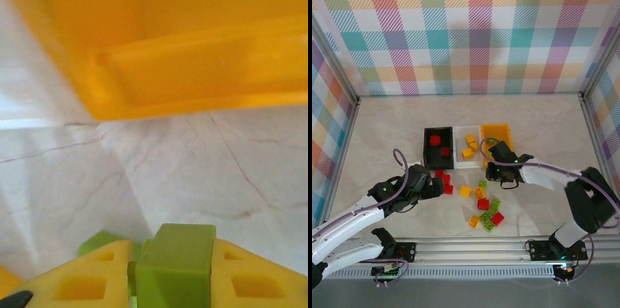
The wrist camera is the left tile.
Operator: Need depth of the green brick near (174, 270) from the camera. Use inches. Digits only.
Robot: 2.7
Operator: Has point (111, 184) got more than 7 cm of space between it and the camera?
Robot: yes
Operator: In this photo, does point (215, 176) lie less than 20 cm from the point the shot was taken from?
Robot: yes
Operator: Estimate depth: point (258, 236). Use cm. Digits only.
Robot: 12.3
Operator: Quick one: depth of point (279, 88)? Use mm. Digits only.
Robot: 79
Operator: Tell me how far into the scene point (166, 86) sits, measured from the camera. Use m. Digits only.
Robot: 0.086
